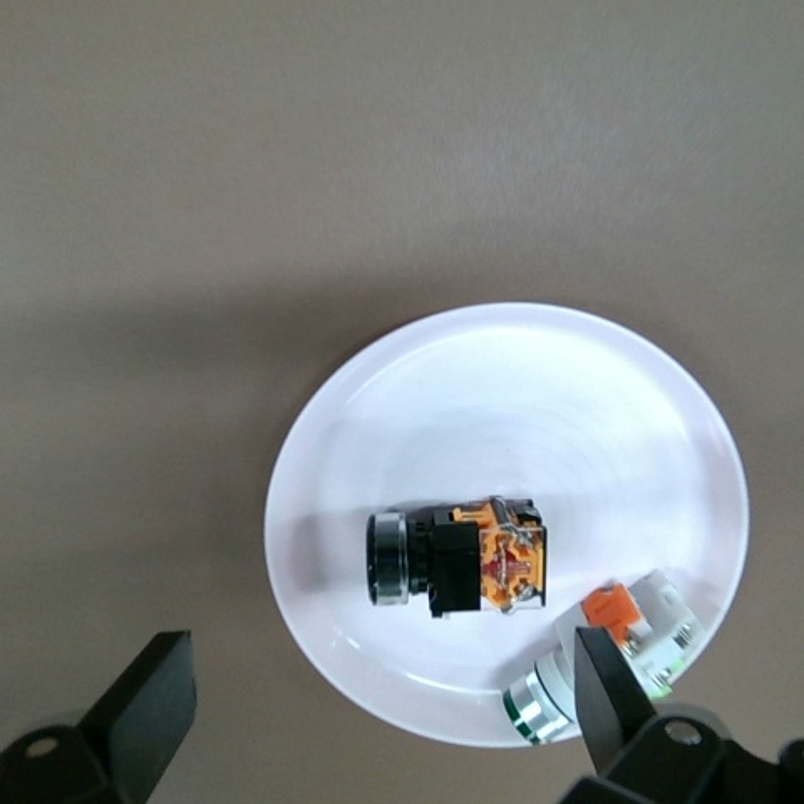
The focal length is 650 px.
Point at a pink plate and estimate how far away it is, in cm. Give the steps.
Position in the image: (508, 421)
Edges: (284, 622), (725, 426)
Span in pixels = √((725 − 284)² + (622 − 426)²) = 483 px
Real span ≈ 18.7 cm
Distance from the camera = focal length × real span / span in pixels = 650 × 18.7 / 483 = 25.2 cm
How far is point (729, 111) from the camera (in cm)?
22.9
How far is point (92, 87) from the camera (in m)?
0.23
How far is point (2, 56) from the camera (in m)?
0.23
